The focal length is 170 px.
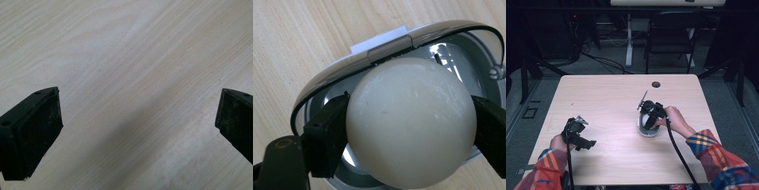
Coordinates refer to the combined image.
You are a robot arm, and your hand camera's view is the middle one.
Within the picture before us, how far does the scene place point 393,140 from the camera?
0.251 ft

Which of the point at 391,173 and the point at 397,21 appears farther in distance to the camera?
the point at 397,21

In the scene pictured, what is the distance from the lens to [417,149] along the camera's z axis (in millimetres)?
75

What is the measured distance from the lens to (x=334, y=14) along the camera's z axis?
143 millimetres

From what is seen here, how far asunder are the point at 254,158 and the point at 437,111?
16.0cm

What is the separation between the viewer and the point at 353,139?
0.273 feet

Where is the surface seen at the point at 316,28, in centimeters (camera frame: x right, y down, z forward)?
(-5.1, -5.4, 14.4)

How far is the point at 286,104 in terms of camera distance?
0.150 metres

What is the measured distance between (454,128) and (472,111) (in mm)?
12

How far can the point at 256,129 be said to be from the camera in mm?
152

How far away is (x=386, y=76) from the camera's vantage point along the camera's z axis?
0.253ft

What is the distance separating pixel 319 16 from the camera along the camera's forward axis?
14.3 centimetres

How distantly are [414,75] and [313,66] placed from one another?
10.1 centimetres

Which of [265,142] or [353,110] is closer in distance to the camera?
[353,110]

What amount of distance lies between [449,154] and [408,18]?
113 mm

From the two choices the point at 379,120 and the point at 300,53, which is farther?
the point at 300,53

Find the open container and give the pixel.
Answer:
[499,98]

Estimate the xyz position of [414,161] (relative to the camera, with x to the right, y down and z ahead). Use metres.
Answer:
(0.016, 0.030, 0.076)
